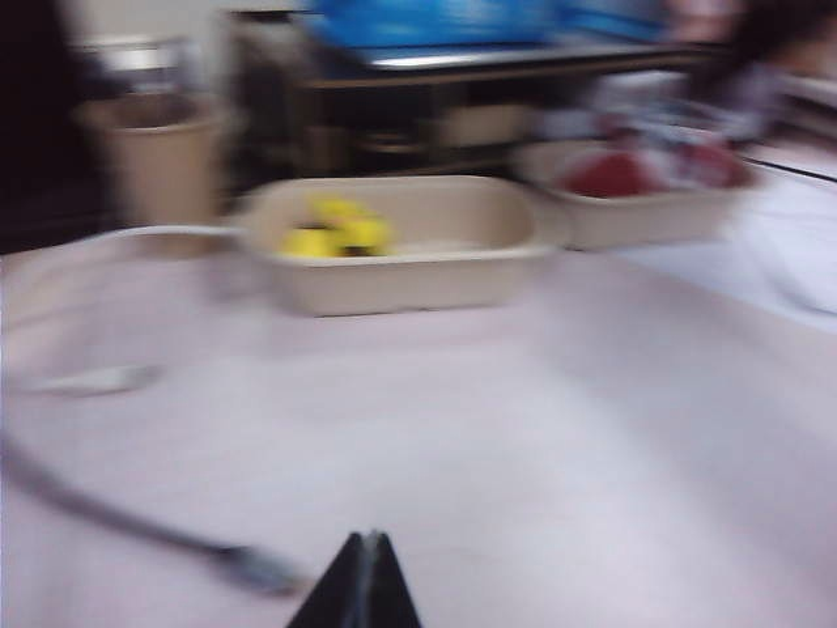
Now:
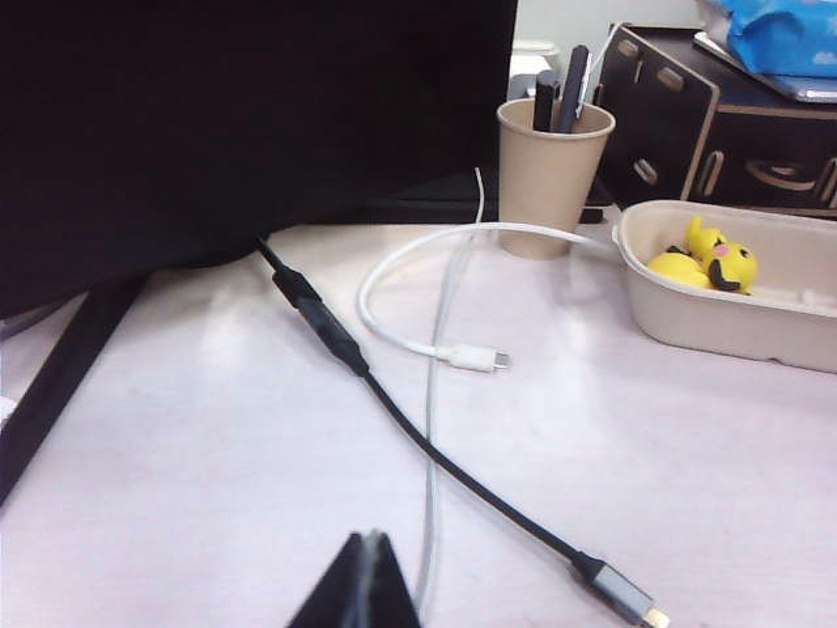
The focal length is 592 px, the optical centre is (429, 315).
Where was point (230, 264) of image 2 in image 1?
out of view
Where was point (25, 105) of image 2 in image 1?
out of view
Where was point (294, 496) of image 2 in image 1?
out of view
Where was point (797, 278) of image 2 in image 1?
[428, 230]
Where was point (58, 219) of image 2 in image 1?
out of view
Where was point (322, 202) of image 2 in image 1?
out of view
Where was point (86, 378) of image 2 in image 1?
out of view
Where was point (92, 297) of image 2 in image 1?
out of view
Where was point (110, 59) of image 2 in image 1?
out of view
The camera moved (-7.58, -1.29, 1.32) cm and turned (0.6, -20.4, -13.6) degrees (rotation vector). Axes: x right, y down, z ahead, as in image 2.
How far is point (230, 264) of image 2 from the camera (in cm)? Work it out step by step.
Match in image 1: out of view, so can't triangulate
Depth by eye ≈ 38.9 cm
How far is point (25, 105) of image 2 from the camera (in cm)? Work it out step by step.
Match in image 1: out of view, so can't triangulate
Depth by eye ≈ 22.9 cm
